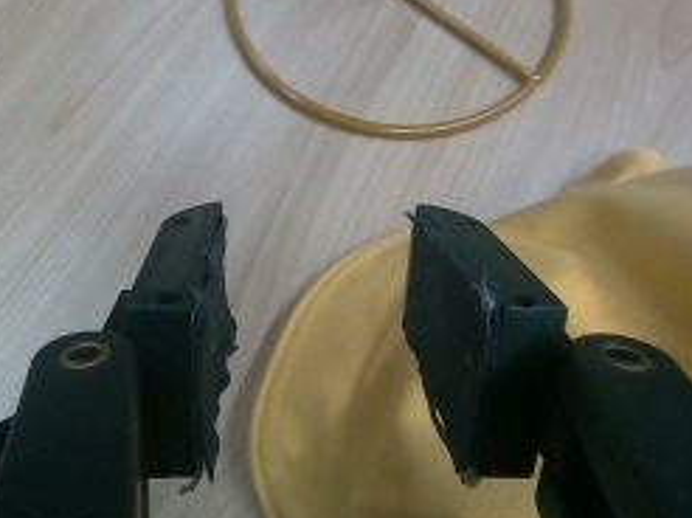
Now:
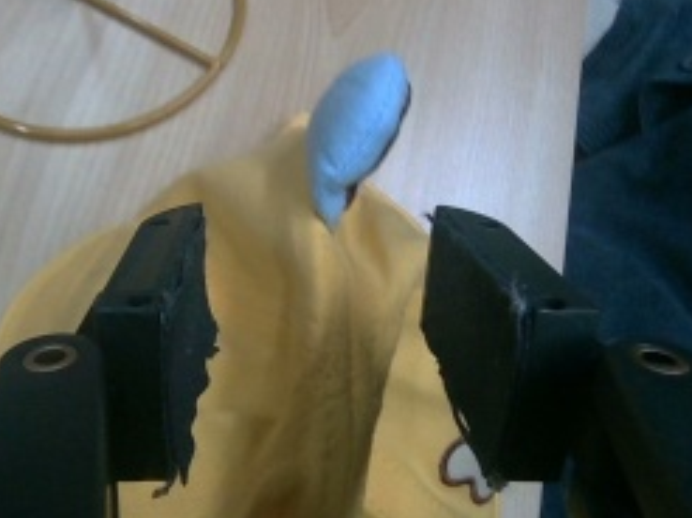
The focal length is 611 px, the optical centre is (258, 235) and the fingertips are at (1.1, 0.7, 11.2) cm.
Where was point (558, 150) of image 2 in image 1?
out of view
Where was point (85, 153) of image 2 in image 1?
[385, 149]
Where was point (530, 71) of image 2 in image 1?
out of view
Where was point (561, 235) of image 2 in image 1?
out of view
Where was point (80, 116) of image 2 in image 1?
[382, 110]
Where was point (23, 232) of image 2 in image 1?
[314, 219]
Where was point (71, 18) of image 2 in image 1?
[382, 9]
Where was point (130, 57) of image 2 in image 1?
[440, 58]
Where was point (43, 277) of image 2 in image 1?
[338, 269]
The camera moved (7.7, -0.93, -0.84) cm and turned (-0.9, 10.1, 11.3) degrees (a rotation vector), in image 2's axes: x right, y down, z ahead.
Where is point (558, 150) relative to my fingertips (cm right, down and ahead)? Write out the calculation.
In image 1: out of view, so can't triangulate
Depth by eye ≈ 29.7 cm
Right of the camera = (x - centre x) * depth / focal length = (558 - 258) * 29.7 / 611 = 14.6 cm
Down from the camera = (y - centre y) * depth / focal length = (150 - 235) * 29.7 / 611 = -4.1 cm
Offset = (right, down, depth) - fingertips = (14.6, -4.1, 29.7) - (1.1, 0.7, 11.2) = (13.5, -4.8, 18.5) cm
Between the fingers? no
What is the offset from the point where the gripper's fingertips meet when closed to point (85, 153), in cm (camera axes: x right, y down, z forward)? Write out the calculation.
In image 1: (385, 149)
Lens distortion: small
Without the rotation = (385, 149) rotated by (0.9, -10.1, -11.3) degrees = (257, 128)
Shift in x = 257 - 85 = 172 px
Pixels from centre = 257 - 258 = -1 px
Depth = (focal length * move right - pixels from centre * move ahead) / shift = (611 * 7.7 - (-1) * (-0.84)) / 172 = (4704.7 - 0.84) / 172 = 4703.86 / 172 = 27.3 cm
Right of the camera = (x - centre x) * depth / focal length = (85 - 258) * 27.3 / 611 = -7.7 cm
Down from the camera = (y - centre y) * depth / focal length = (153 - 235) * 27.3 / 611 = -3.7 cm
Offset = (right, down, depth) - fingertips = (-7.7, -3.7, 27.3) - (1.1, 0.7, 11.2) = (-8.8, -4.4, 16.1) cm
Between the fingers? no
